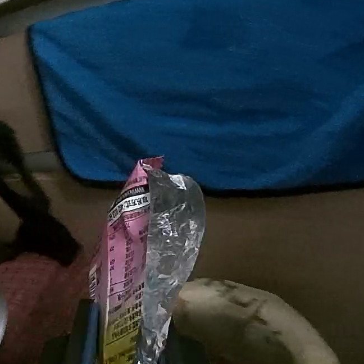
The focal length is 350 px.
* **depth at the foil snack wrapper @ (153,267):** 4.1 in.
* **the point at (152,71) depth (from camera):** 10.6 in.
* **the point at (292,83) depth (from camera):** 9.8 in.
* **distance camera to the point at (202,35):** 9.9 in.
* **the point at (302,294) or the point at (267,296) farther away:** The point at (302,294).
